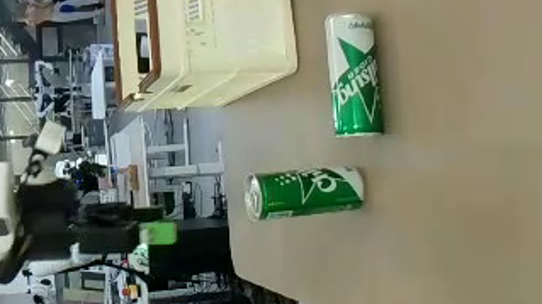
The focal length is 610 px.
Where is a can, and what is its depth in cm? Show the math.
Location: (349, 31)
Edges: (349, 14), (359, 134)
Size in the image = sqrt((359 - 349)^2 + (134 - 14)^2) = 120 px
Real size: about 12.7 cm
Distance from the camera = focal length * real size / size in the image = 610 * 12.7 / 120 = 64.6 cm
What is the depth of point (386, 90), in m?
0.629
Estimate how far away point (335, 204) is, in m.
0.679
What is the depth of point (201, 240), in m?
3.210
